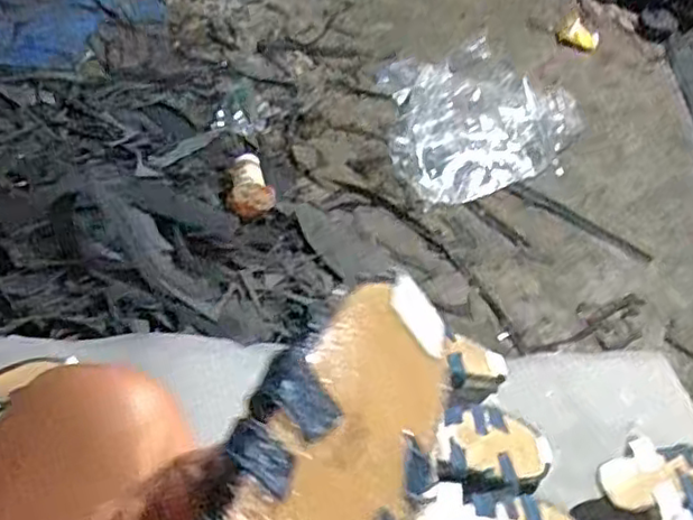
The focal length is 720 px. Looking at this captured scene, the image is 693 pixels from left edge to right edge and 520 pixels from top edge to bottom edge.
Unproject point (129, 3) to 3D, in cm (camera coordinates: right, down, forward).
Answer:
(-43.6, -51.4, 144.5)

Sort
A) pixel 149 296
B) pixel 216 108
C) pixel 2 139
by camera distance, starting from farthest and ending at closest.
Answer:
pixel 216 108 → pixel 2 139 → pixel 149 296

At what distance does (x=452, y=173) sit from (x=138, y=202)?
0.55m

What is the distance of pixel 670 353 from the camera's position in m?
1.06

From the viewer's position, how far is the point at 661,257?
3.961 feet

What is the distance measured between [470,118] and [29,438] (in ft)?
3.50

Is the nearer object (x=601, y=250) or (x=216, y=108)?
(x=601, y=250)

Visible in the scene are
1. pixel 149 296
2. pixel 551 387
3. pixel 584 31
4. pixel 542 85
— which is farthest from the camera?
pixel 584 31

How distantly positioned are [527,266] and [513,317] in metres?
0.11

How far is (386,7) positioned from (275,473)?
1.58m

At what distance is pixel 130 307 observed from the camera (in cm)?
85.4

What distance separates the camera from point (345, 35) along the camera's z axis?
155.6 centimetres

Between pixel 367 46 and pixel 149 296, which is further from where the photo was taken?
pixel 367 46

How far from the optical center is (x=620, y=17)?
1846mm

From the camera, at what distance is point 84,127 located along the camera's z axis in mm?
1180

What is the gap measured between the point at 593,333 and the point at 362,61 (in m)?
0.77

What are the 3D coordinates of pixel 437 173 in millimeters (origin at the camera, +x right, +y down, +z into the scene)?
(159, -151, 1254)

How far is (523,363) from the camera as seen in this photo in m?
0.99

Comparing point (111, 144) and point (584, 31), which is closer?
point (111, 144)

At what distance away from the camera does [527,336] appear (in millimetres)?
1033

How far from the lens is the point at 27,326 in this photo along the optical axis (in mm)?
783

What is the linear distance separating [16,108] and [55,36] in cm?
23.3

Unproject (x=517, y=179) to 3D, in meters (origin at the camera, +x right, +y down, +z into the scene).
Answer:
(0.309, -0.145, 1.299)
